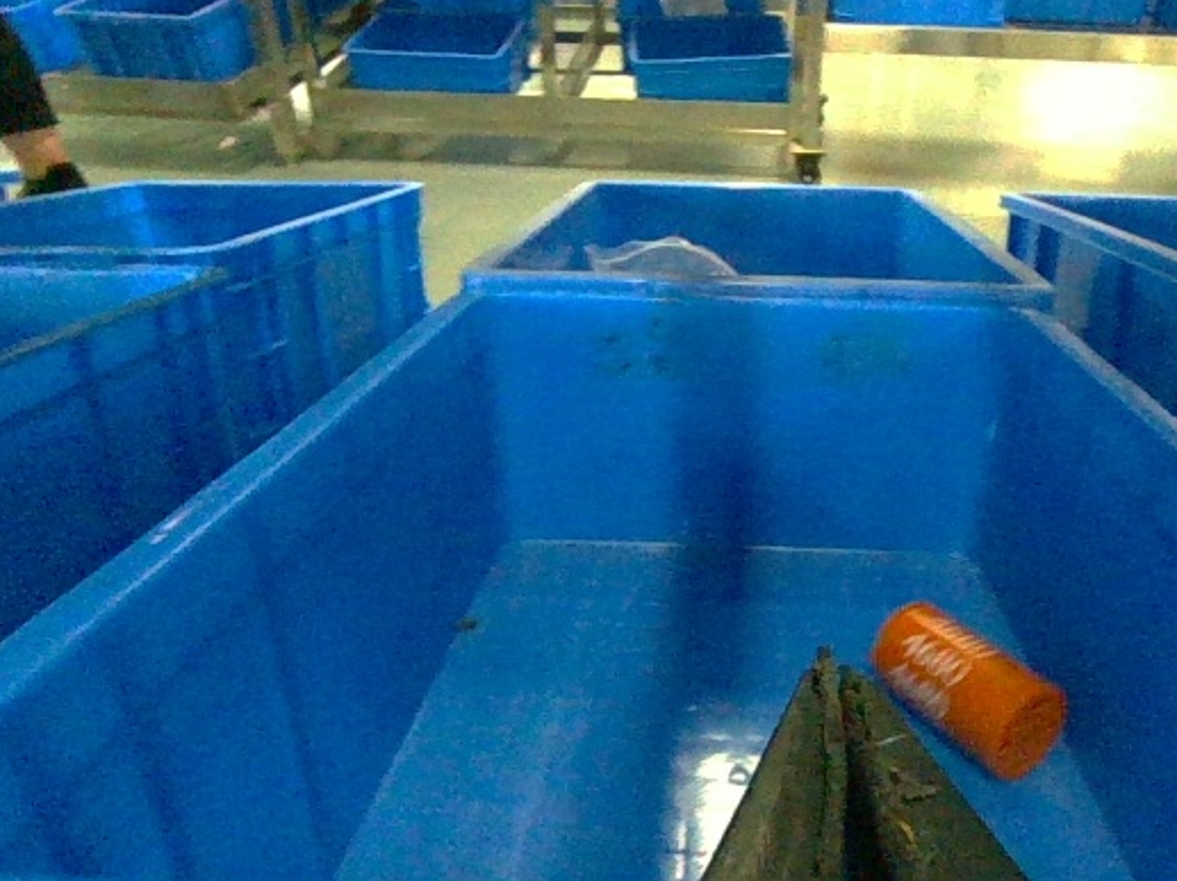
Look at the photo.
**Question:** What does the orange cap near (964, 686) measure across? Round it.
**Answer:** 4 centimetres

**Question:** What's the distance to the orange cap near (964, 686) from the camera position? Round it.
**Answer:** 39 centimetres

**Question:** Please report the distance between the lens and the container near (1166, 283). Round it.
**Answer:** 61 centimetres

